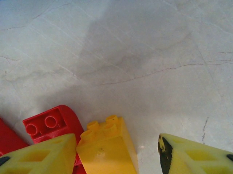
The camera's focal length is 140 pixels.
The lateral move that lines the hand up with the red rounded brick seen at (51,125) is two inches left.
